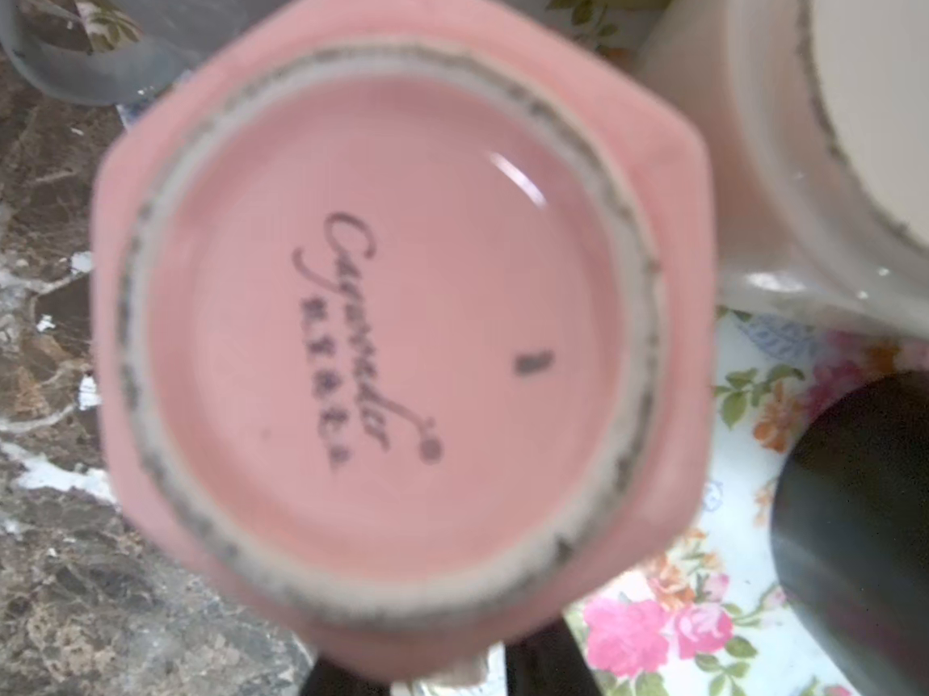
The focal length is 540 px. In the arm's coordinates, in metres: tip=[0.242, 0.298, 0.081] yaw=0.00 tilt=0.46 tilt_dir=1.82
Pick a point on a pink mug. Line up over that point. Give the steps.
Pink mug: at (293, 302)
Spot straight below the gripper: (474, 459)
Error right in the picture ≈ -0.009 m
Error up in the picture ≈ 0.050 m
Picture right, in the arm's axes = (cos(yaw), sin(yaw)) = (cos(0.00), sin(0.00)) = (1.000, 0.000)
Picture up, in the arm's axes = (-sin(yaw), cos(yaw)) = (0.000, 1.000)
Move = error right × picture right + error up × picture up = -0.009 × (1.000, 0.000) + 0.050 × (0.000, 1.000) = (-0.009, 0.050) m
New position = tip + move = (0.242, 0.298) + (-0.009, 0.050) = (0.233, 0.348) m
Distance to move = √((-0.009)² + 0.050²) = 0.051 m
Lined up already (within 0.02 m)? 0.051 ≥ 0.02, so no
